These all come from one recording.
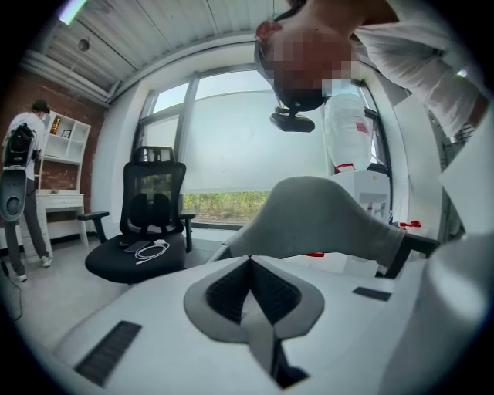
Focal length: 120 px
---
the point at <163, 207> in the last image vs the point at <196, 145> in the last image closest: the point at <163, 207> in the last image
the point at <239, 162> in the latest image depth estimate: 117.3 centimetres
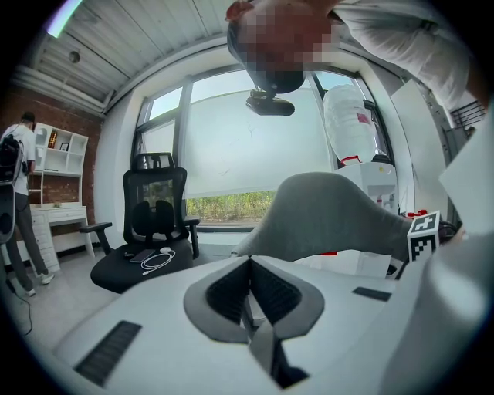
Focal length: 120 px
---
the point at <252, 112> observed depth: 111.7 centimetres
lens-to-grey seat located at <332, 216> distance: 31.4 centimetres
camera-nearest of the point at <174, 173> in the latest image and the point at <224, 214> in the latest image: the point at <174, 173> in the latest image
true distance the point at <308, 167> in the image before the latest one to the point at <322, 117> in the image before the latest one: 65.9 centimetres
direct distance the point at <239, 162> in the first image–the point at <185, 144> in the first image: 73.5 centimetres
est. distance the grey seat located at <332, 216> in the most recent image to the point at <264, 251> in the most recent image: 24.5 centimetres
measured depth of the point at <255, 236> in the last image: 25.3 centimetres
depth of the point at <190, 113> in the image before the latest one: 121.9 centimetres
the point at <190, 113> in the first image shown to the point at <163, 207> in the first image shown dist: 125.7 centimetres
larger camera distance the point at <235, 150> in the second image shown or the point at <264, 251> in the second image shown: the point at <235, 150> in the second image shown
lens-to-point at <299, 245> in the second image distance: 31.8 centimetres
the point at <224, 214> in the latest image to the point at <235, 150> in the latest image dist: 68.9 centimetres
